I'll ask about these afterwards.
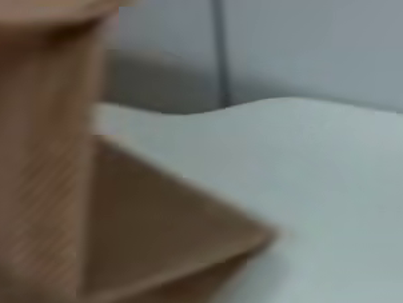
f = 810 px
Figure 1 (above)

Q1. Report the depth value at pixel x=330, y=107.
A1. 34.3 cm.

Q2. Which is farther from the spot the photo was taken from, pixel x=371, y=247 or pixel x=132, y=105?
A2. Pixel x=132, y=105.

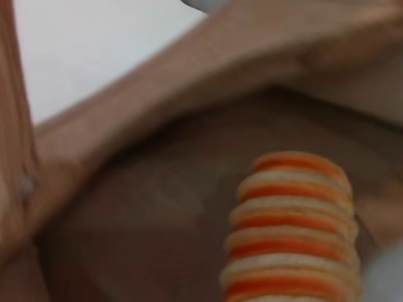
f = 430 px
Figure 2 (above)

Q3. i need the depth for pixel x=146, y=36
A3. 45.3 cm.

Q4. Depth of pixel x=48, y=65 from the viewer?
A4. 44.5 cm.

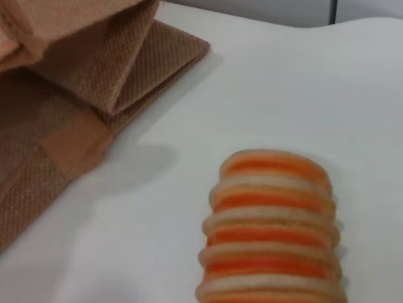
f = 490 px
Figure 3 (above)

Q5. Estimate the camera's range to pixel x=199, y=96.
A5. 30.7 cm.

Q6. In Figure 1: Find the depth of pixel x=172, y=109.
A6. 38.4 cm.

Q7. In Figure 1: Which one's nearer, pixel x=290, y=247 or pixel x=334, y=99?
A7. Pixel x=290, y=247.

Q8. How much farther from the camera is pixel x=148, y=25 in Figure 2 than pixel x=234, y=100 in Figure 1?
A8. 10.1 cm.

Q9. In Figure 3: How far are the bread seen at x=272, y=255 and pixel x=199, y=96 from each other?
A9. 13.0 cm.

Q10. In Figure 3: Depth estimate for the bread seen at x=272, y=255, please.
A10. 20.7 cm.

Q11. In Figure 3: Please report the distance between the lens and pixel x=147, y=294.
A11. 24.1 cm.

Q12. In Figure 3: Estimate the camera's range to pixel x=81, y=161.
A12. 28.8 cm.

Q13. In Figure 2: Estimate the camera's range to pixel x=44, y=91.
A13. 42.0 cm.

